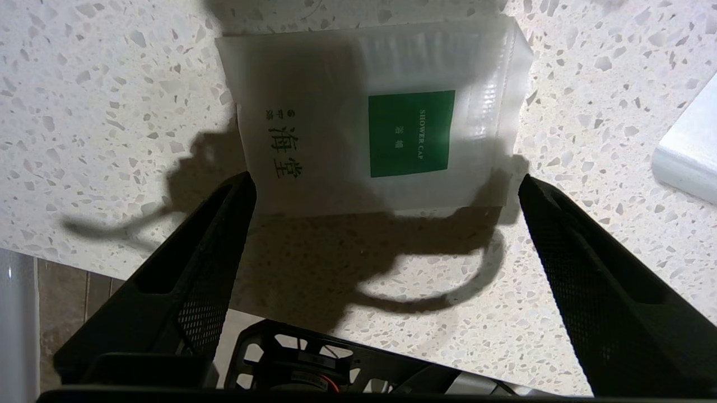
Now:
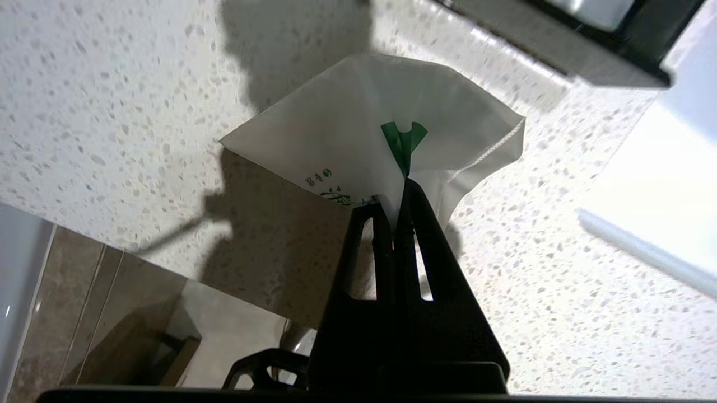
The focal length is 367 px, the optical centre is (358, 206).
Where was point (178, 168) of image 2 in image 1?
[76, 149]
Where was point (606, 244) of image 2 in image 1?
[688, 200]
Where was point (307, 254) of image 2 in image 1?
[275, 244]
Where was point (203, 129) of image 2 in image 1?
[92, 89]
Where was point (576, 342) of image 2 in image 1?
hidden
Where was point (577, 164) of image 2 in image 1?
[657, 89]
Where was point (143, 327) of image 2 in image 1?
hidden
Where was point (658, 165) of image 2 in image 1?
out of view
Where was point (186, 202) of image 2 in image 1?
[101, 192]
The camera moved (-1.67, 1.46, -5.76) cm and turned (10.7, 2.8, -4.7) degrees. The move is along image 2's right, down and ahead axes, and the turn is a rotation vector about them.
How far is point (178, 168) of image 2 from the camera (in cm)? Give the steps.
In image 1: (76, 149)
Lens distortion: small
With the camera's turn undone = (76, 149) rotated by (-10.7, -2.8, 4.7) degrees = (55, 193)
Parallax in x = 55 - 178 = -123 px
Pixels from centre = 55 - 358 = -303 px
Depth = (focal length * move right - pixels from centre * move ahead) / parallax = (367 * (-1.67) - (-303) * (-5.76)) / (-123) = (-612.89 - 1745.28) / (-123) = -2358.17 / (-123) = 19.2 cm
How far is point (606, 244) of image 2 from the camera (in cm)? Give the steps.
In image 1: (688, 200)
Lens distortion: small
With the camera's turn undone = (688, 200) rotated by (-10.7, -2.8, 4.7) degrees = (660, 294)
Parallax in x = 660 - 606 = 54 px
Pixels from centre = 660 - 358 = 302 px
Depth = (focal length * move right - pixels from centre * move ahead) / parallax = (367 * (-1.67) - 302 * (-5.76)) / 54 = (-612.89 - (-1739.52)) / 54 = 1126.63 / 54 = 20.9 cm
